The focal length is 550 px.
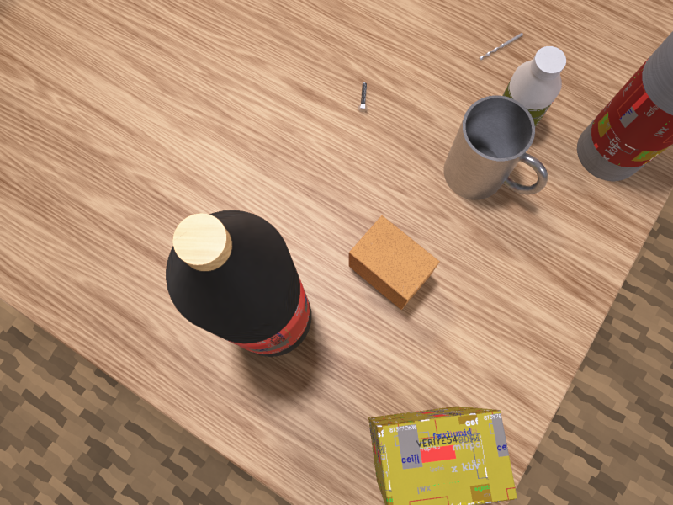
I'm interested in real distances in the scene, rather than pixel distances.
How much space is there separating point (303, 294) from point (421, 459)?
16.9 cm

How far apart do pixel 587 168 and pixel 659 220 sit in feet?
3.775

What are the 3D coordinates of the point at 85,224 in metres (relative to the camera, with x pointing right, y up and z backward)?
(-0.291, 0.033, -0.642)

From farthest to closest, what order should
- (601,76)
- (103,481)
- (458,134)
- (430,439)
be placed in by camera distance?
(103,481), (601,76), (458,134), (430,439)

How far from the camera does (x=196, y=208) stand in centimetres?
64.5

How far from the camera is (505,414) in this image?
581mm

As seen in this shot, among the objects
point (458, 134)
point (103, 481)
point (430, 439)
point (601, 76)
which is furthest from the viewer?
point (103, 481)

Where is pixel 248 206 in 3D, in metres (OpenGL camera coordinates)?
(-0.102, 0.053, -0.644)

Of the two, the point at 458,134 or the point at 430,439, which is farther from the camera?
the point at 458,134

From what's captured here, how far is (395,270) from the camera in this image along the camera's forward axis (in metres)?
0.557

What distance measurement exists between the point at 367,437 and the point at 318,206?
0.260 meters

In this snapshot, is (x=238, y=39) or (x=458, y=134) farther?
(x=238, y=39)

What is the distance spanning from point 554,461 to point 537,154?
1078 mm

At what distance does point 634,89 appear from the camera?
0.523m

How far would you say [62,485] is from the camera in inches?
57.00

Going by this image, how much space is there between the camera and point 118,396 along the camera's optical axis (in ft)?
4.929

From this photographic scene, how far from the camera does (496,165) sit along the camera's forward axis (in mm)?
545

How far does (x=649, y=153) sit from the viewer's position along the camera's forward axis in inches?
22.46

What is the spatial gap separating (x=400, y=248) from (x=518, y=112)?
18.2cm

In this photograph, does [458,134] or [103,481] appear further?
[103,481]

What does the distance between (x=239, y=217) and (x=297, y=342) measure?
0.766 ft

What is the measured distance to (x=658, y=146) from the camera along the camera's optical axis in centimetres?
55.5

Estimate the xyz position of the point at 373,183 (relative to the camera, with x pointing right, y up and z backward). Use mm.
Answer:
(43, 80, -648)
